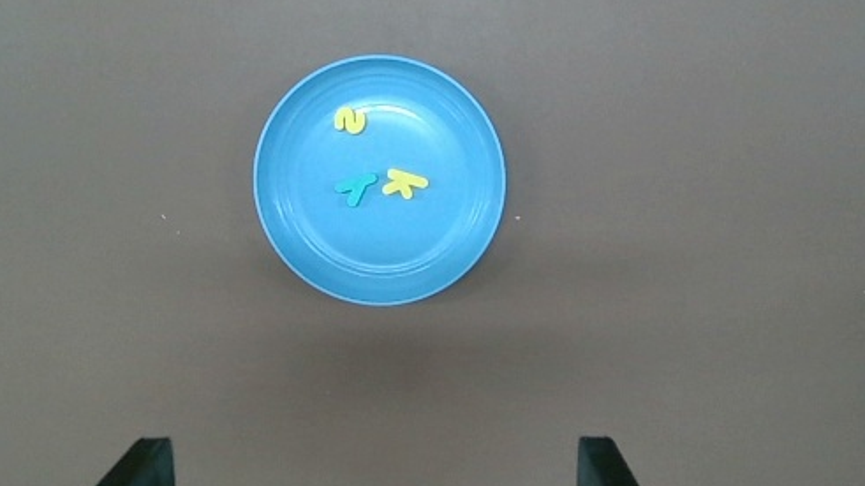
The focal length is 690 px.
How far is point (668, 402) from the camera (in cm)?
57.5
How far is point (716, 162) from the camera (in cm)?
54.9
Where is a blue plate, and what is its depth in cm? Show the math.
Pixel: (377, 155)
Edge pixels: (254, 179), (504, 179)
Size in pixels = 504 − 254 = 250 px
Physical size ≈ 19.7 cm
Depth = focal length × physical size / size in pixels = 690 × 19.7 / 250 = 54.4 cm
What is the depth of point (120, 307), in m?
0.578
